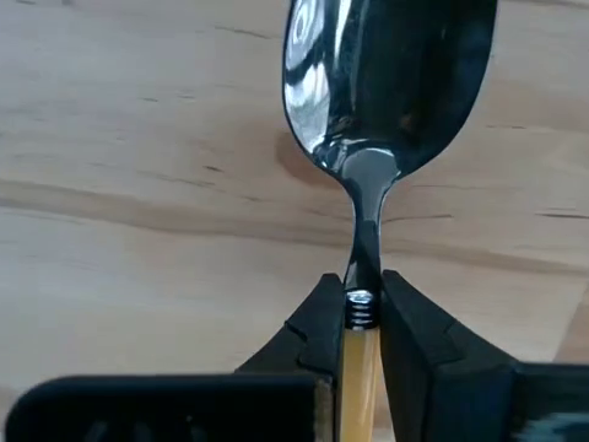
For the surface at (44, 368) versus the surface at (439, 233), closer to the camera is the surface at (439, 233).
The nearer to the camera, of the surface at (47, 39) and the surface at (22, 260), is the surface at (47, 39).
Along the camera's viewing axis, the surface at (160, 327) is 6 in out.
